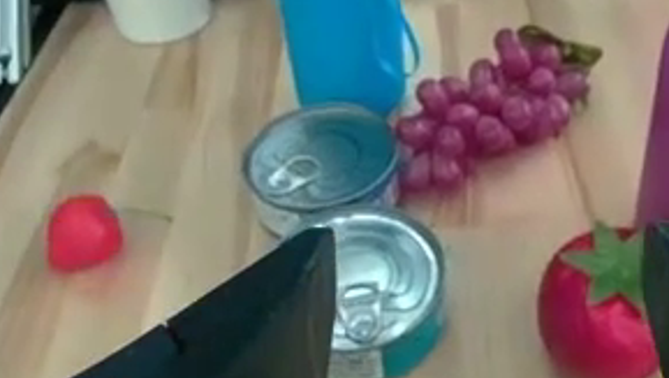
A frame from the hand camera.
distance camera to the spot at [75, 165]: 49.1 cm
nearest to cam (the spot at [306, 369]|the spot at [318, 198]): the spot at [306, 369]
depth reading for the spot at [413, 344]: 33.7 cm
